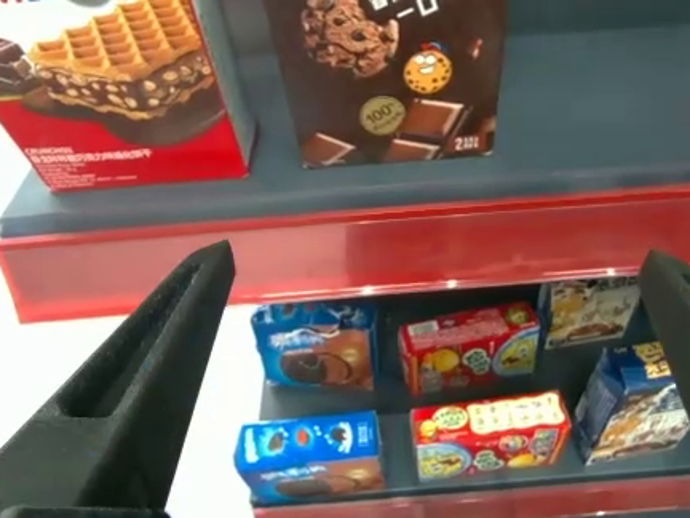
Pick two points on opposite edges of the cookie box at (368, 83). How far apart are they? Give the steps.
True size ≈ 8.0 cm
Edge pixels: (285, 83), (499, 83)
Size in the image = 499 - 285 = 214 px
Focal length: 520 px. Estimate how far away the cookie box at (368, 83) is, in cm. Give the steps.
Distance from the camera = focal length · true size / size in the image = 520 · 8.0 / 214 = 19.4 cm
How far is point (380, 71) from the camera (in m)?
0.190
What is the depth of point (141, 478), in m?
0.083
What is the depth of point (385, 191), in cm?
21.2
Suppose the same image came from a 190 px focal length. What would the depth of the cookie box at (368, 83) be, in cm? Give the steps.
Distance from the camera = focal length · true size / size in the image = 190 · 8.0 / 214 = 7.1 cm
